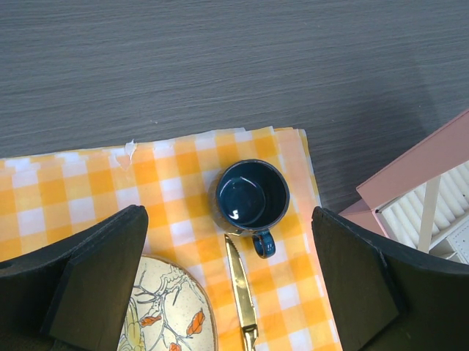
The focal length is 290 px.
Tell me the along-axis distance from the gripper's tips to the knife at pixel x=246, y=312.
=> 0.6 centimeters
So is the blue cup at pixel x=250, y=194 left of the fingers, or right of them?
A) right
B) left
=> A) right
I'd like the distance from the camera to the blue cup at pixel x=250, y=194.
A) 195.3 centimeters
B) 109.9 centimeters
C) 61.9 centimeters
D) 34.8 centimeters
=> D) 34.8 centimeters
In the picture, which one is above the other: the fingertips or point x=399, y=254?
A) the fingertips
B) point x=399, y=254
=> A) the fingertips
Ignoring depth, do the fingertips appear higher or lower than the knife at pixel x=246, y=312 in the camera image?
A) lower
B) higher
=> B) higher
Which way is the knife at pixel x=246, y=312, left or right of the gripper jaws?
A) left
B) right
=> B) right
